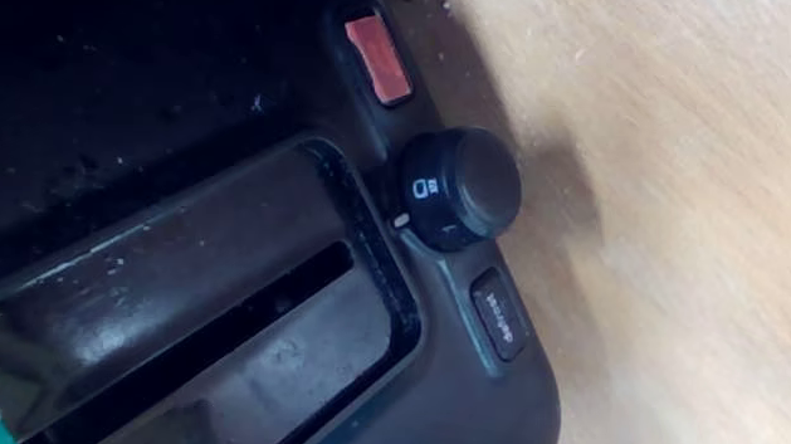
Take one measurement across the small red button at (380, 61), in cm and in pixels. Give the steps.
Real size ≈ 2.8 cm
Endpoints: (361, 18), (399, 101)
Size in the image = √((399 - 361)² + (101 - 18)²) = 91 px
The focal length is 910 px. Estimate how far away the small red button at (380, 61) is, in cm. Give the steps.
Distance from the camera = focal length × real size / size in the image = 910 × 2.8 / 91 = 28.0 cm
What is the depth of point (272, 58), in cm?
26.5
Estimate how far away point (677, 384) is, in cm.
35.2
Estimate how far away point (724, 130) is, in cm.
29.3
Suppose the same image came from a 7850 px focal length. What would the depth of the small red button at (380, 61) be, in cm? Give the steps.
Distance from the camera = focal length × real size / size in the image = 7850 × 2.8 / 91 = 241.5 cm
